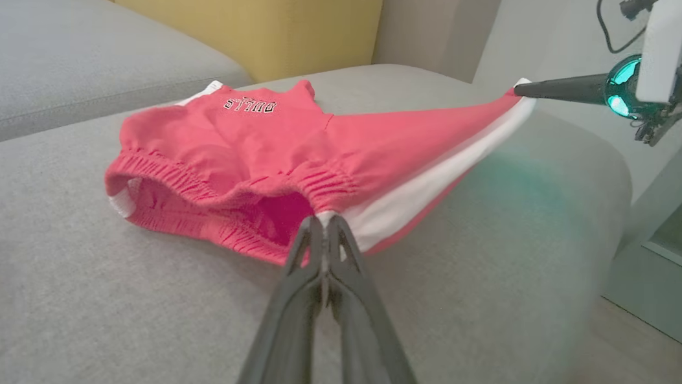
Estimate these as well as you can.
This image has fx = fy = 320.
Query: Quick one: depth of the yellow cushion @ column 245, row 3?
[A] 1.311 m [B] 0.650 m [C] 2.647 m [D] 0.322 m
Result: B
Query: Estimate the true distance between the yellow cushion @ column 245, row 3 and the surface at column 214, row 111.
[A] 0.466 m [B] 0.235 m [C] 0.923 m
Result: A
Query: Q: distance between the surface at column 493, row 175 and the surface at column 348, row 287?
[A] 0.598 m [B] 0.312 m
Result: B
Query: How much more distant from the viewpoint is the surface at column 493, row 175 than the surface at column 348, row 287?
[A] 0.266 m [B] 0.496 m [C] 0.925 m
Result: A
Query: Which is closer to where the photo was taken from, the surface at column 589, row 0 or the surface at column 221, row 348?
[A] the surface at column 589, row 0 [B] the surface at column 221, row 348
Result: B
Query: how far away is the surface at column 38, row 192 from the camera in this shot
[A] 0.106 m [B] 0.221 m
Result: B
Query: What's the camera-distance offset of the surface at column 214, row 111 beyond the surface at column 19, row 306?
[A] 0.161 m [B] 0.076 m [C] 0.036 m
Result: A
